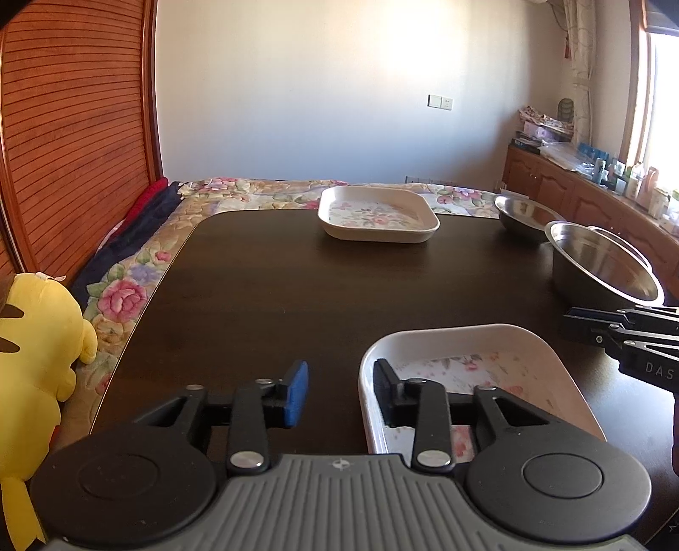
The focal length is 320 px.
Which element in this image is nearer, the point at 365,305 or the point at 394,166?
the point at 365,305

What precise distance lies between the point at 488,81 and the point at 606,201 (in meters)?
1.193

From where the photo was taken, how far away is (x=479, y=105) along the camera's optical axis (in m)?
1.767

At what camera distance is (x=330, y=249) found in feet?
1.132

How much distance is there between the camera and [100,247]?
70.7 cm

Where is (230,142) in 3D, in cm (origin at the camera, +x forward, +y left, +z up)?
(183.6, 75.0, 100.8)

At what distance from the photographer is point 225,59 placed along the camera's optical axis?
149.1 centimetres

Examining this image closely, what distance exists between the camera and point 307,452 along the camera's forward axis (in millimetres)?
163

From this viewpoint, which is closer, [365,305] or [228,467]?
[228,467]

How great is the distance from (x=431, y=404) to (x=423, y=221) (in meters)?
0.353

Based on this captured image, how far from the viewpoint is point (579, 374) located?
8.26 inches

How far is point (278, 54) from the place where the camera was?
1521 millimetres

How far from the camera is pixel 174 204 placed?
3.308 feet

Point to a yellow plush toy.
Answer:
(34, 339)

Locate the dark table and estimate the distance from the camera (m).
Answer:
(297, 297), 0.273 m

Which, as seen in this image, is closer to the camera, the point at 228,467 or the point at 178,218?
the point at 228,467

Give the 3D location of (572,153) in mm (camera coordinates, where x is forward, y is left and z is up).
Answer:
(1442, -1440, 881)

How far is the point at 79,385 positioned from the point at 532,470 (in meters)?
0.651

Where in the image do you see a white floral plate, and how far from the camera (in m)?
(467, 335), 0.205 m

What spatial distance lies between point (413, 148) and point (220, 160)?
52.03 inches
